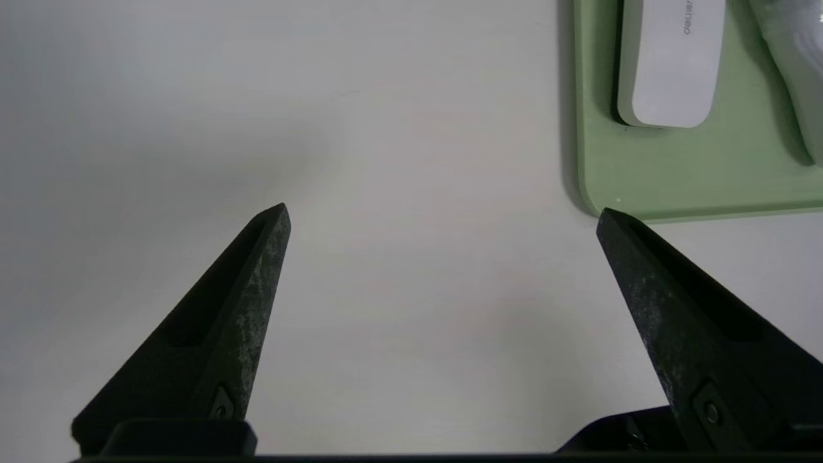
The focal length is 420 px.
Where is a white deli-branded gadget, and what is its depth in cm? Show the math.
Location: (672, 27)
Endpoints: (620, 58), (718, 65)
Apparent span = √((718 − 620)² + (65 − 58)²) = 98 px
True span ≈ 6.4 cm
Depth = focal length × true span / apparent span = 420 × 6.4 / 98 = 27.4 cm
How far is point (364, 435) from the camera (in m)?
0.27
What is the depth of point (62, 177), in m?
0.22
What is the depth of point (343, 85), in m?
0.25
